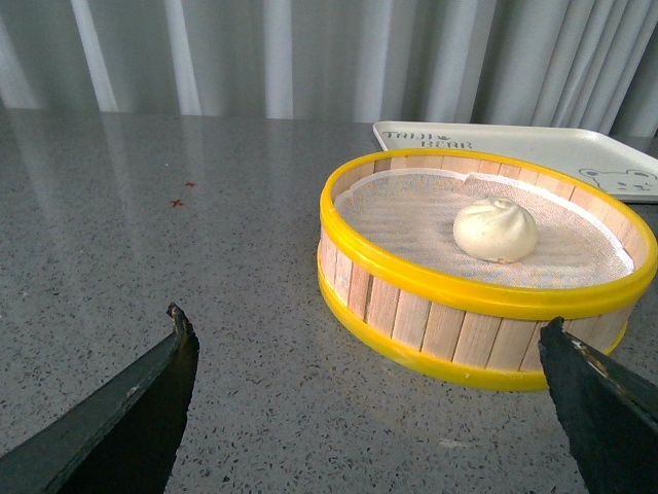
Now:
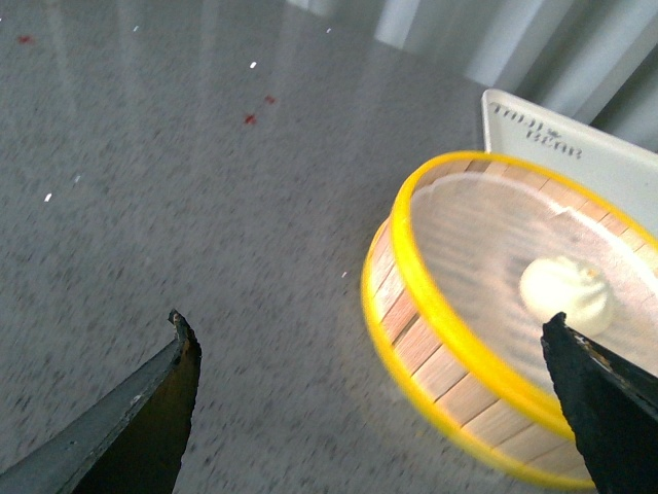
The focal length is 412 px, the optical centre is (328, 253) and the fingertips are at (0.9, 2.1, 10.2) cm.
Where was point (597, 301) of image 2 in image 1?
[517, 220]
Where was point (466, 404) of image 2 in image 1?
[444, 334]
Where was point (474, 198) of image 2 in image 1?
[391, 192]
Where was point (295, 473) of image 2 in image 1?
[316, 459]
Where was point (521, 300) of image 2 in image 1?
[460, 249]
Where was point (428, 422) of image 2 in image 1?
[424, 374]
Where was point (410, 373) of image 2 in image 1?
[389, 334]
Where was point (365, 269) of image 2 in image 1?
[320, 276]
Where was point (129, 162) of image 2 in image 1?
[73, 266]
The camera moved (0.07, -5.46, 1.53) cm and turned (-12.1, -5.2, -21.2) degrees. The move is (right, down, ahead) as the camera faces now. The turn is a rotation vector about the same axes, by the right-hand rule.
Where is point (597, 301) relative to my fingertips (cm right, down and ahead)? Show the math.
Match in image 1: (517, 220)
Lens distortion: small
Without the rotation = (517, 220) rotated by (12.1, 5.2, 21.2) degrees = (584, 212)
Parallax in y = 212 - 301 = -89 px
Pixels from centre = 212 - 253 = -41 px
Depth = (focal length · move down - pixels from centre · move ahead) / parallax = (412 · (-5.46) - (-41) · 1.53) / (-89) = (-2249.52 - (-62.73)) / (-89) = -2186.79 / (-89) = 24.6 cm
Right of the camera ≈ 16.3 cm
Down from the camera ≈ 2.9 cm
Offset = (right, down, depth) - fingertips = (16.3, 2.9, 24.6) - (0.9, 2.1, 10.2) = (15.4, 0.8, 14.4) cm
Between the fingers? no
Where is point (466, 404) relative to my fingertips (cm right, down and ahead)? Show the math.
Match in image 1: (444, 334)
Lens distortion: small
Without the rotation = (444, 334) rotated by (12.1, 5.2, 21.2) degrees = (459, 292)
Parallax in y = 292 - 404 = -112 px
Pixels from centre = 292 - 253 = 39 px
Depth = (focal length · move down - pixels from centre · move ahead) / parallax = (412 · (-5.46) - 39 · 1.53) / (-112) = (-2249.52 - 59.67) / (-112) = -2309.19 / (-112) = 20.6 cm
Right of the camera ≈ 7.0 cm
Down from the camera ≈ 7.7 cm
Offset = (right, down, depth) - fingertips = (7.0, 7.7, 20.6) - (0.9, 2.1, 10.2) = (6.1, 5.6, 10.4) cm
Between the fingers? no
